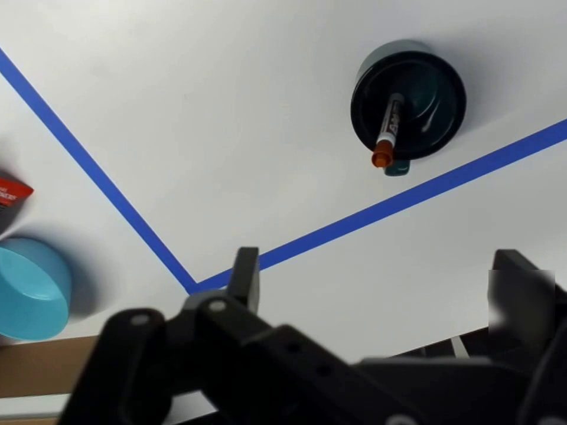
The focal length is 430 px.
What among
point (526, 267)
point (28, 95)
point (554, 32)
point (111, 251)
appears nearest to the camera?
point (526, 267)

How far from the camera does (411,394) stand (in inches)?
3.40

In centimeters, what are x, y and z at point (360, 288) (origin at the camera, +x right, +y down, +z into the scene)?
(11.3, 11.1, 63.0)

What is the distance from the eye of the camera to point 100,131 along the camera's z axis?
1.829ft

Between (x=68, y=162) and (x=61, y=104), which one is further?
(x=68, y=162)

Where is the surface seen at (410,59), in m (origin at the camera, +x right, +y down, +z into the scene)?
(0.111, -0.134, 0.379)

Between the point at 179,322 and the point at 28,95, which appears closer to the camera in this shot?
the point at 179,322

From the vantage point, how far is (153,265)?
2.174ft

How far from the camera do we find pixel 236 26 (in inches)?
18.50

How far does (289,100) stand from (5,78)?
1.148ft

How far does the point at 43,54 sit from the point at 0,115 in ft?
0.372

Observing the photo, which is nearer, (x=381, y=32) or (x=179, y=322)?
(x=179, y=322)

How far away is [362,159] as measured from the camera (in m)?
0.529

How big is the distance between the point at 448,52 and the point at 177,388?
1.475 feet

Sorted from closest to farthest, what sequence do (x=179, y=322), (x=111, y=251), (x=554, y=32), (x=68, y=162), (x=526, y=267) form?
1. (x=179, y=322)
2. (x=526, y=267)
3. (x=554, y=32)
4. (x=68, y=162)
5. (x=111, y=251)

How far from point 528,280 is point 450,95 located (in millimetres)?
310

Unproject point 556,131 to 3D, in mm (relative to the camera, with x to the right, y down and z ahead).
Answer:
(306, -90, 482)

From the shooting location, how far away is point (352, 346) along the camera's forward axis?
27.22 inches

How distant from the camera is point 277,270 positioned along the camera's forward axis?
0.634 meters

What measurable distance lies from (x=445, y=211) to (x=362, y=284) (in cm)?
16.0

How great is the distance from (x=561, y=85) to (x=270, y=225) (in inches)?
14.77

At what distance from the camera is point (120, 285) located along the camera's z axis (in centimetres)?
69.4

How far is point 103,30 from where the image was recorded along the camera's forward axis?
49.2 cm
